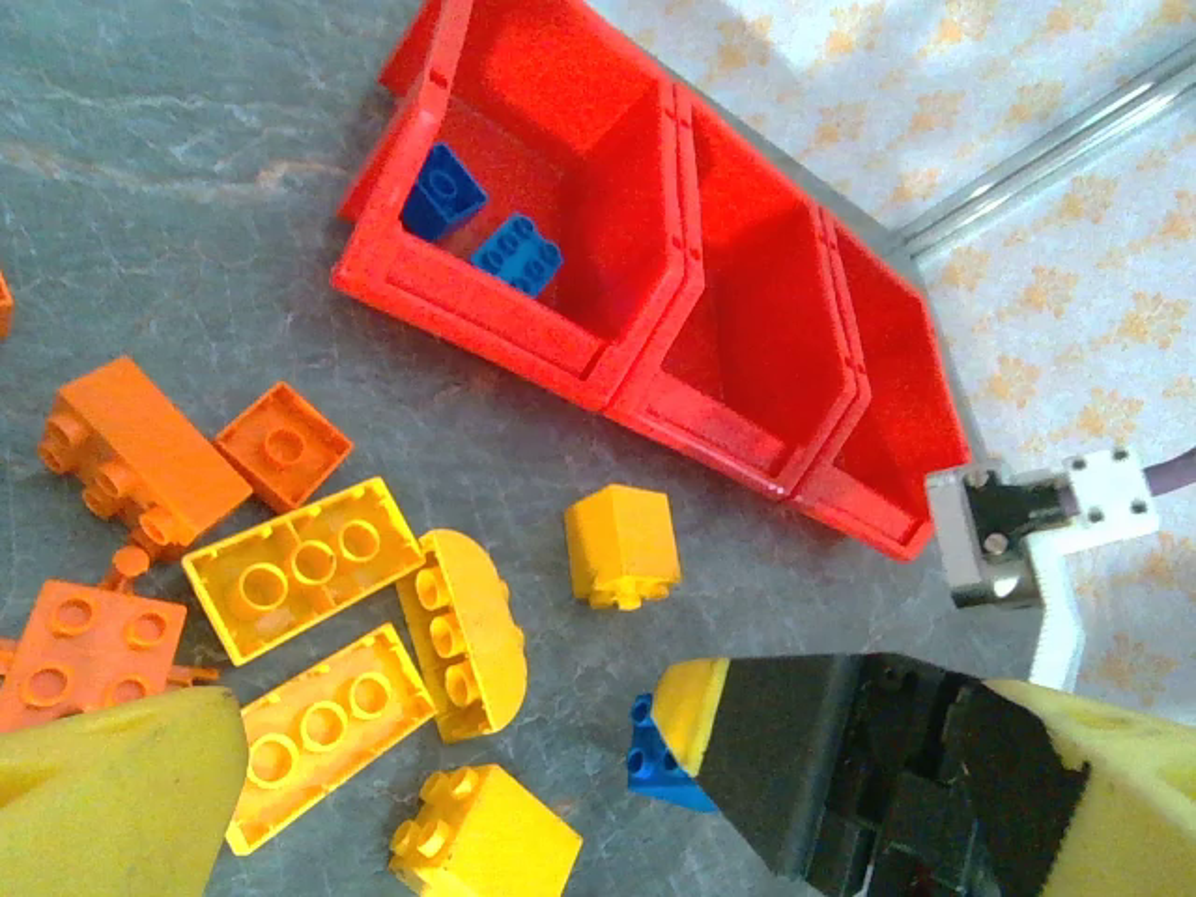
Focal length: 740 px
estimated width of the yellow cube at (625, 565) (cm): 4.3
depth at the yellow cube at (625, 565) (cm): 27.9
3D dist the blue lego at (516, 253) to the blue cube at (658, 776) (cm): 21.7
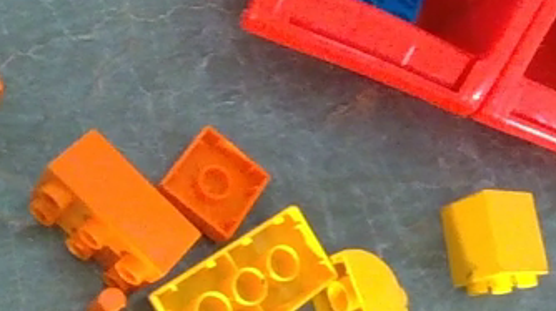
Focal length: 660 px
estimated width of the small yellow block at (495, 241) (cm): 4.3
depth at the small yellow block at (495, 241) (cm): 28.6
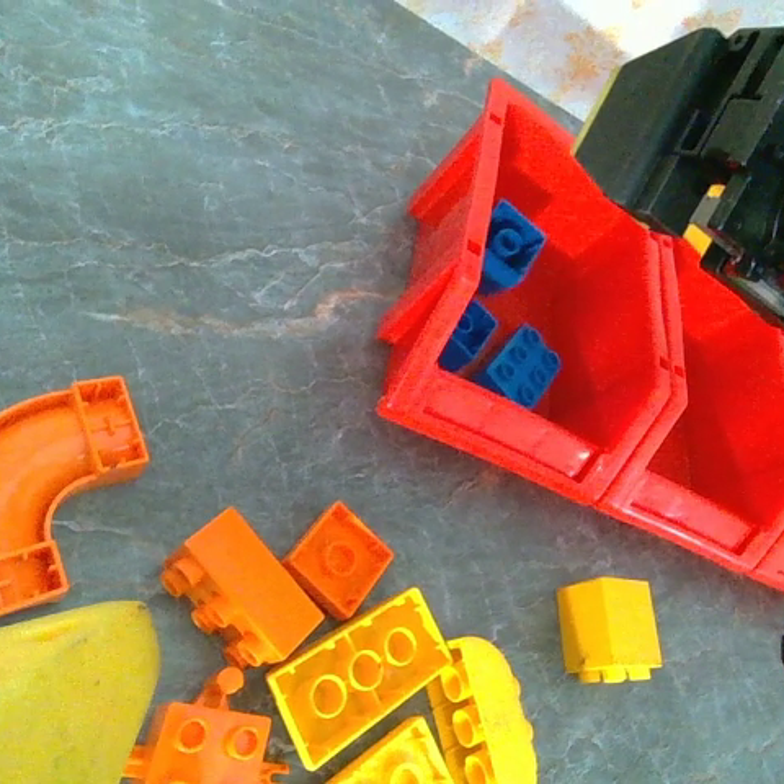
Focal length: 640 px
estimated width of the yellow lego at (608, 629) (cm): 4.3
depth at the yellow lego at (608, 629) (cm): 28.2
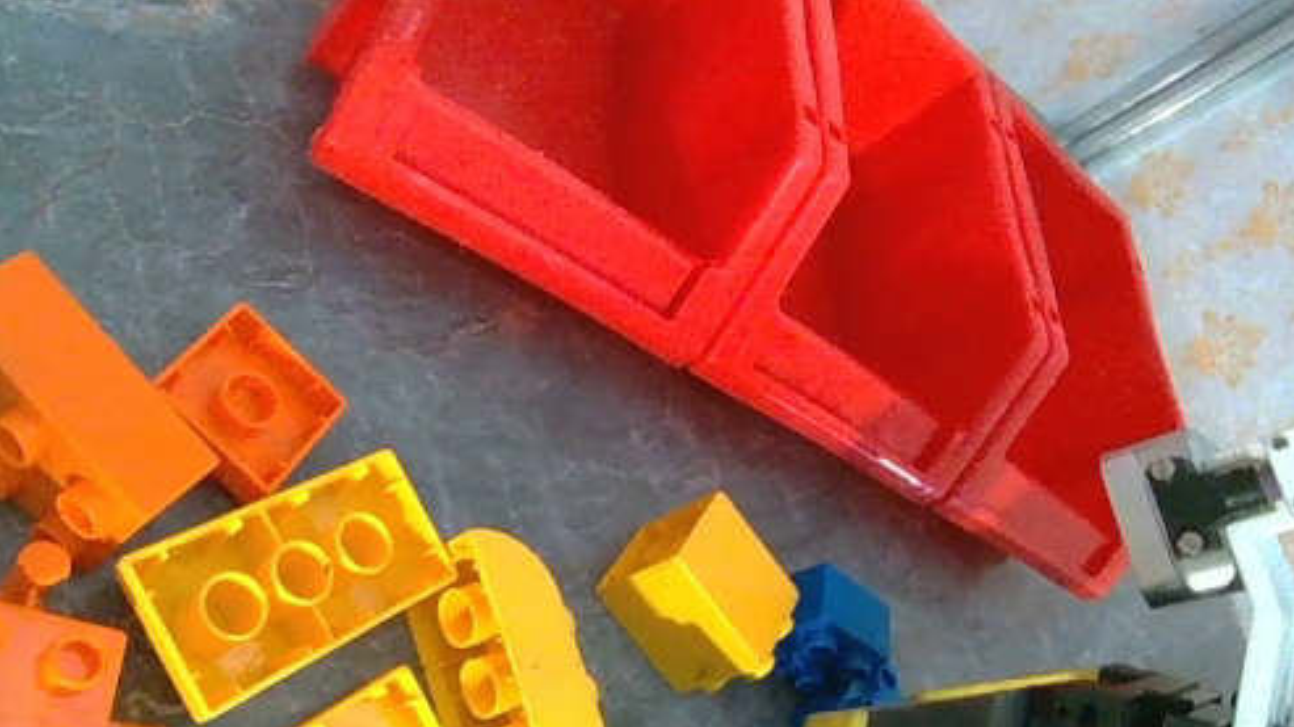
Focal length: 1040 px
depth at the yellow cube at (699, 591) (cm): 26.1
